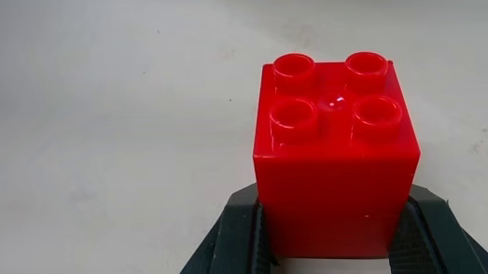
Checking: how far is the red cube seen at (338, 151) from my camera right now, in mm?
69 mm or so.
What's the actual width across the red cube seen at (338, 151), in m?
Approximately 0.031 m.
